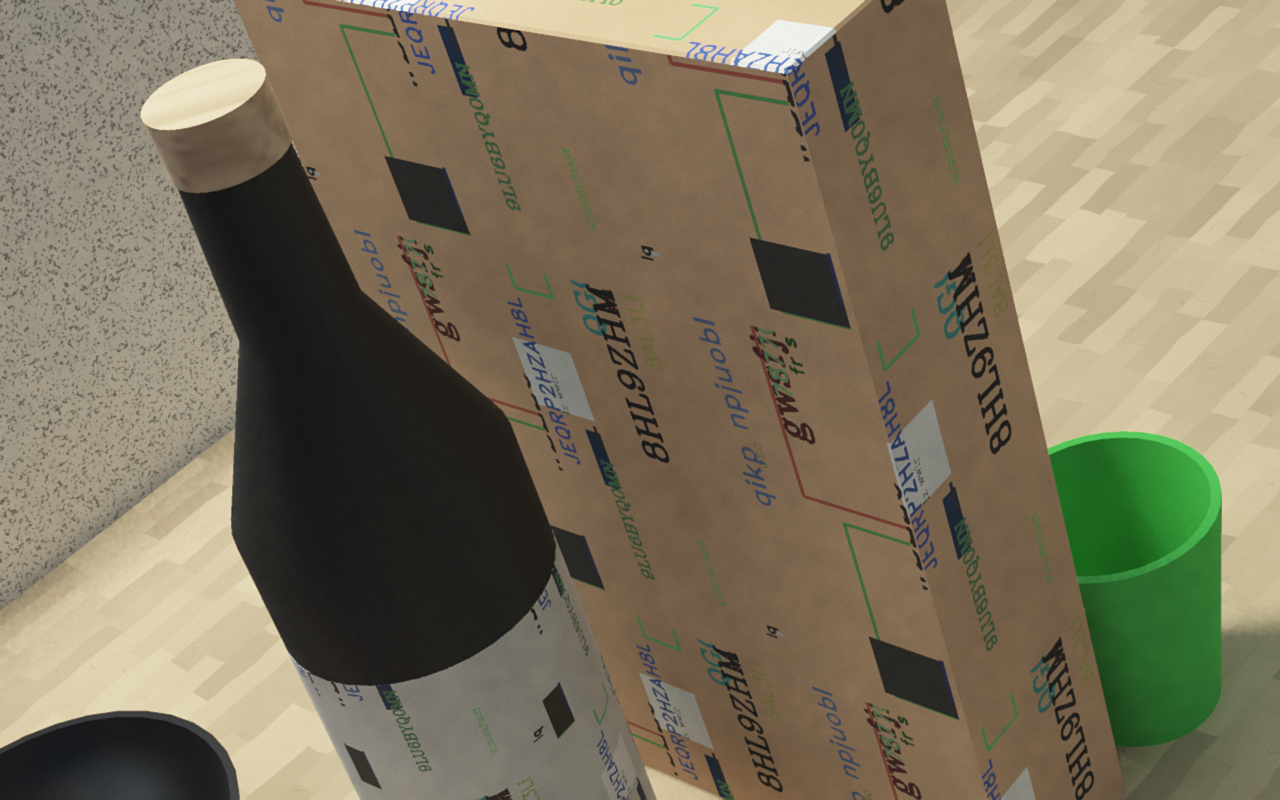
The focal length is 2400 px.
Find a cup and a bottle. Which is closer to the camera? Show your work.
Cup: at (1157, 602), depth ≈ 67.7 cm
Bottle: at (383, 497), depth ≈ 57.7 cm
Compare the depths: 57.7 < 67.7
Closer to the camera: bottle
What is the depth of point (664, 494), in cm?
66.1
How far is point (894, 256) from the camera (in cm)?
56.3
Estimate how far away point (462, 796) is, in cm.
62.5
